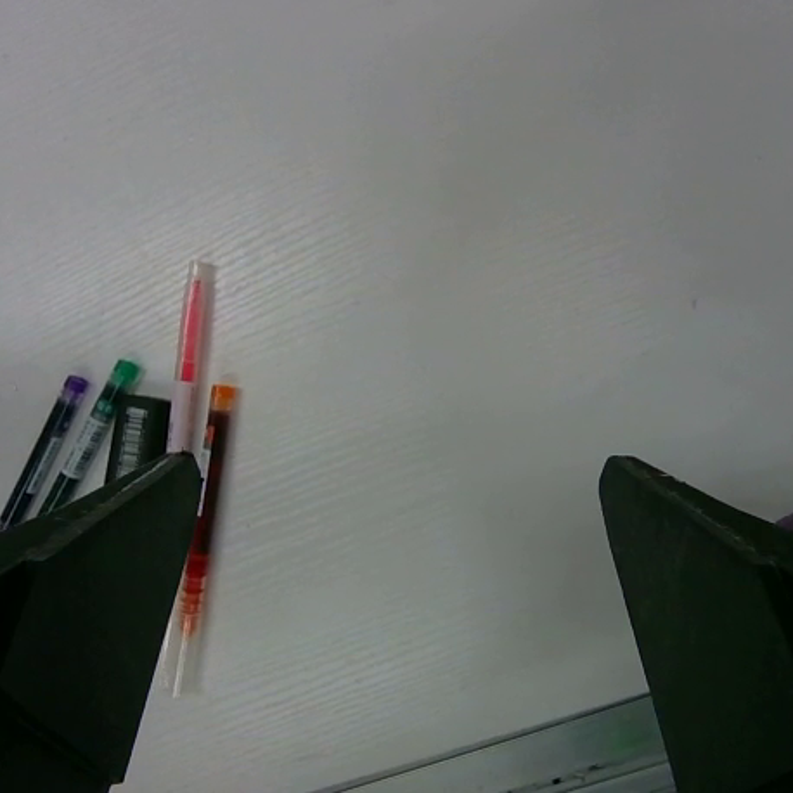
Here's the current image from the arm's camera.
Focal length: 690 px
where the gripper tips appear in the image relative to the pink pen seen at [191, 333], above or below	below
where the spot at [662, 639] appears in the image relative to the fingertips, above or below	below
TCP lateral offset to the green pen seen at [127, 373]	12 cm left
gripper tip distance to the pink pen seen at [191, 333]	18 cm
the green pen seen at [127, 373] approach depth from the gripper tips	12 cm
